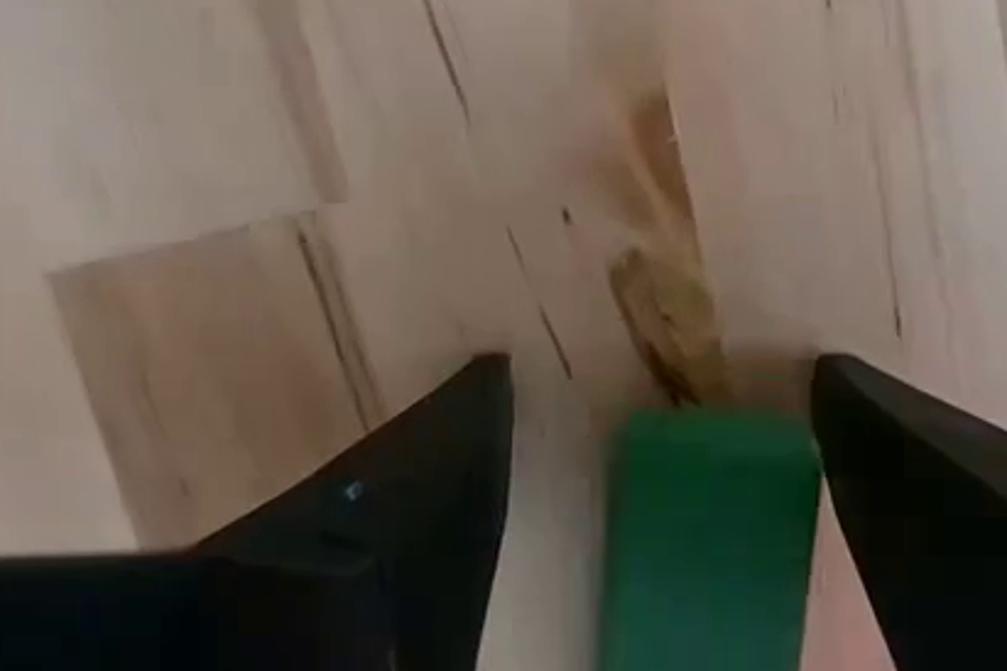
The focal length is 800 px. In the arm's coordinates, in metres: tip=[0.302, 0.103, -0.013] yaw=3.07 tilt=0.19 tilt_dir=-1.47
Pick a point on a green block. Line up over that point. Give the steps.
Green block: pixel (711, 532)
Going straight down, the gripper lands at: (682, 388)
Error right in the image ≈ 0.003 m
Error up in the image ≈ -0.013 m
Image right, in the arm's axes = (cos(yaw), sin(yaw)) = (cos(3.07), sin(3.07)) = (-0.997, 0.072)
Image up, in the arm's axes = (-sin(yaw), cos(yaw)) = (-0.072, -0.997)
Move = error right × image right + error up × image up = 0.003 × (-0.997, 0.072) + (-0.013) × (-0.072, -0.997) = (-0.002, 0.013) m
Goal = tip + move = (0.302, 0.103) + (-0.002, 0.013) = (0.300, 0.116) m
Distance to move = √((-0.002)² + 0.013²) = 0.013 m
Lined up before the move (within 0.02 m)? 0.013 < 0.02, so yes
